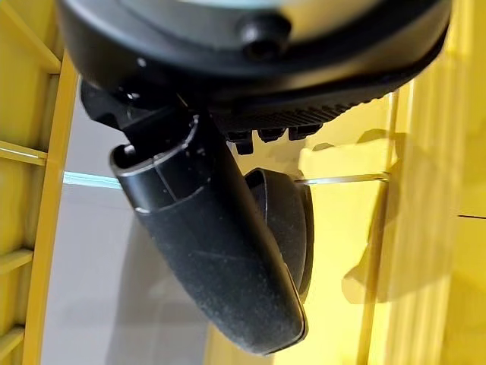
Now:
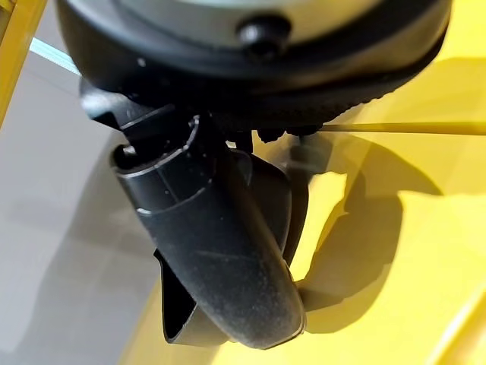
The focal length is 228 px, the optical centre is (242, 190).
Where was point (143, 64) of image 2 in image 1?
on the gripper
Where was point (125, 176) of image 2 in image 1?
on the gripper
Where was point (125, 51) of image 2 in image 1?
on the gripper
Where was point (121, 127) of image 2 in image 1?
on the gripper
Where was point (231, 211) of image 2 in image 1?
on the gripper
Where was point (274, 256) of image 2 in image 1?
on the gripper
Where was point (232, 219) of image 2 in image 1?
on the gripper
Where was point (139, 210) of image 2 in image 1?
on the gripper
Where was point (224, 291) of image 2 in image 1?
on the gripper
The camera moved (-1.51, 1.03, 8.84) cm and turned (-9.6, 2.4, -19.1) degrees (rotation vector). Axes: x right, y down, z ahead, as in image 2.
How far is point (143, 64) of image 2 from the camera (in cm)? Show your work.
In image 1: it moves with the camera, so can't triangulate
Depth by eye ≈ 4.5 cm
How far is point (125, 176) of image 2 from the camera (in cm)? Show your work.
In image 1: it moves with the camera, so can't triangulate
Depth by eye ≈ 5.5 cm
